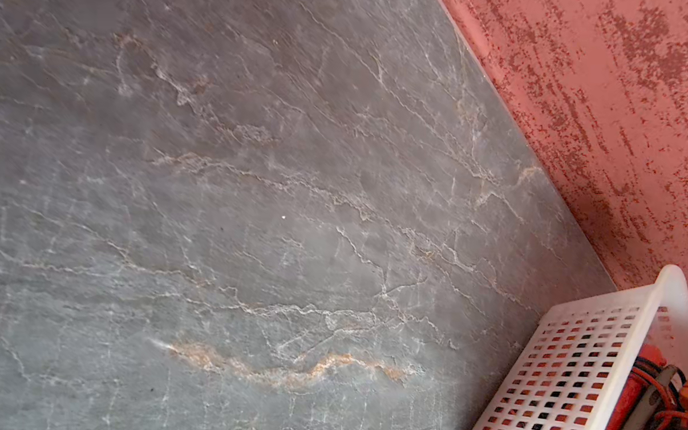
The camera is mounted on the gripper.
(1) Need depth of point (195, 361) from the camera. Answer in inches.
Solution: 7.6 inches
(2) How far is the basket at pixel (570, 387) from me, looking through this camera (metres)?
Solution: 0.272 metres
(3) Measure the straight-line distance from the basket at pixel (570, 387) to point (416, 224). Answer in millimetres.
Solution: 161 millimetres
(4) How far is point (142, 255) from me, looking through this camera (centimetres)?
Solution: 18.4 centimetres
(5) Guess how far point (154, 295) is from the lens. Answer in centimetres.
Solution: 18.5 centimetres
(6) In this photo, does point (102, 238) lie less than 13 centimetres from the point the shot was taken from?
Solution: nope
